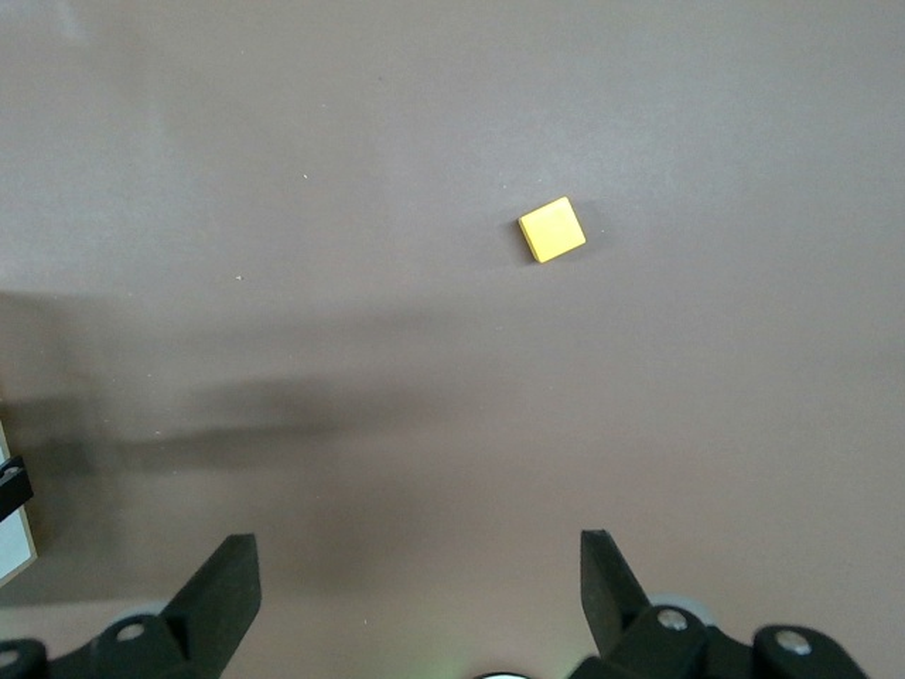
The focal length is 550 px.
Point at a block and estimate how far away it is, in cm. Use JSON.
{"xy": [552, 229], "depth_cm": 54.8}
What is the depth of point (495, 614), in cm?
67.3
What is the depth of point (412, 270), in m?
0.600
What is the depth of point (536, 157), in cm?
57.2
